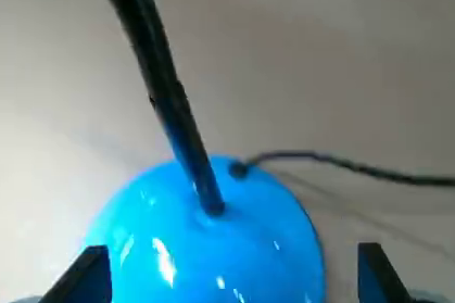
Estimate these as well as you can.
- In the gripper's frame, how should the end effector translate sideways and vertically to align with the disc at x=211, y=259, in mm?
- Move the gripper 18 millimetres to the left and 36 millimetres down.
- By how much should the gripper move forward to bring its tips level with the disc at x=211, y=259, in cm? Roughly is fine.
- The disc at x=211, y=259: 6 centimetres.
